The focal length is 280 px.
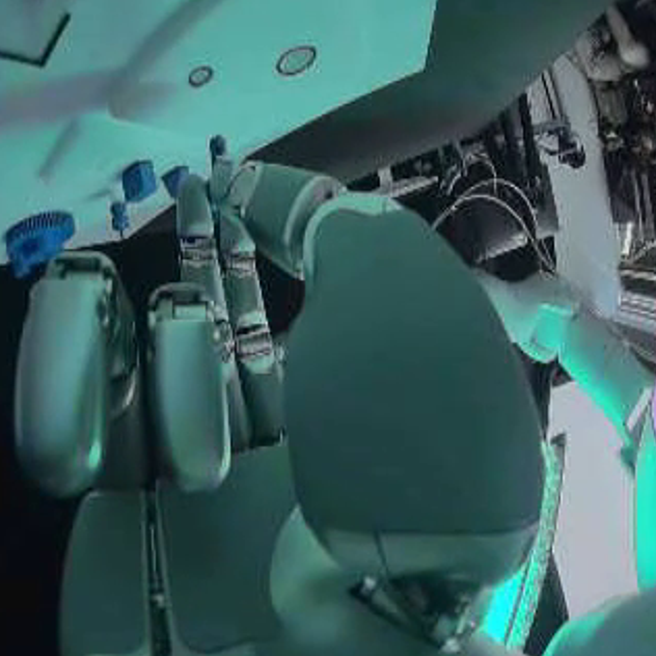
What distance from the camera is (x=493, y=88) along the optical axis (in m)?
0.256

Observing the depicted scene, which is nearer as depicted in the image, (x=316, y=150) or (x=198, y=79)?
(x=198, y=79)

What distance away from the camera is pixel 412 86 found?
0.203m

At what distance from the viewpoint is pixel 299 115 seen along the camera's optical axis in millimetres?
186

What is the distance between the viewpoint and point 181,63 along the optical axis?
0.275 feet

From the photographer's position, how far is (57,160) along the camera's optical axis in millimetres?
89

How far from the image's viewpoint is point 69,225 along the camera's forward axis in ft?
0.489

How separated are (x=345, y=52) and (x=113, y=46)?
12.2 cm

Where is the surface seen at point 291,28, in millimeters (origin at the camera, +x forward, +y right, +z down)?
(93, -14, -106)

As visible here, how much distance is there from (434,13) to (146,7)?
0.483ft

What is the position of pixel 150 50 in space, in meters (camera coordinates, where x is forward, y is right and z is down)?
(0.070, -0.067, -0.084)

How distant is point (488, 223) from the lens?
127.1 cm

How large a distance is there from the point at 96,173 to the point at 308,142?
0.202 metres

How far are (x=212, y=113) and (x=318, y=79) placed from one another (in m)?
0.069

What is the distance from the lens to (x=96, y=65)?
6.0cm

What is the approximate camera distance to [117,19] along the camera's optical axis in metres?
0.049

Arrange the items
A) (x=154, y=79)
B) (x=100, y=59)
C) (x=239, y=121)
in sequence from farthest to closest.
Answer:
1. (x=239, y=121)
2. (x=154, y=79)
3. (x=100, y=59)

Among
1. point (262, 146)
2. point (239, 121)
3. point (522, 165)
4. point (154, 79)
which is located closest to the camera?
point (154, 79)

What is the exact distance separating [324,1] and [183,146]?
120 mm

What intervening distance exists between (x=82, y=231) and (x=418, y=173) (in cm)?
154.3

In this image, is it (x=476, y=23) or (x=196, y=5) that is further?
(x=476, y=23)

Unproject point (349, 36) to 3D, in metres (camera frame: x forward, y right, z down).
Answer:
(0.113, 0.015, -0.122)

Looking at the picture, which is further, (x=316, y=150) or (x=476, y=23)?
(x=316, y=150)
